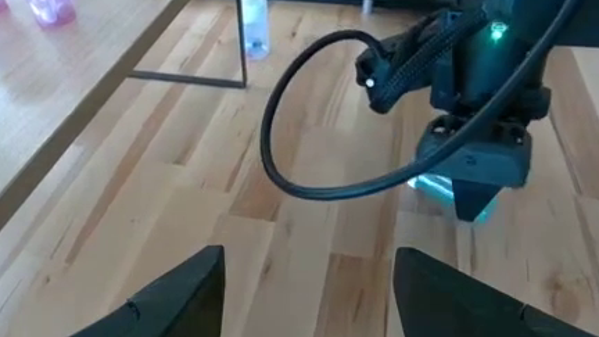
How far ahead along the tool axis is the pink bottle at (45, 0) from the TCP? 17.5 cm
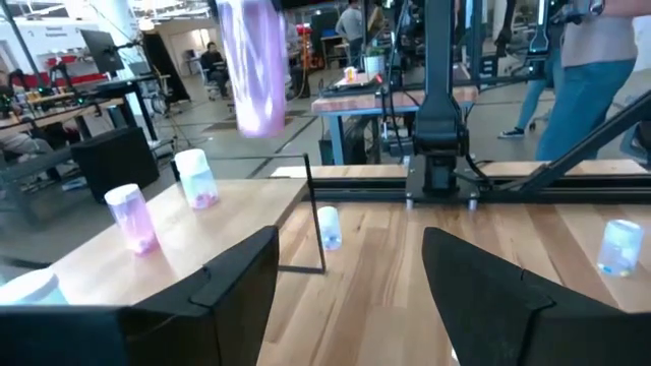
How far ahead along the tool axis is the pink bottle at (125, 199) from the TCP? 16.8 cm
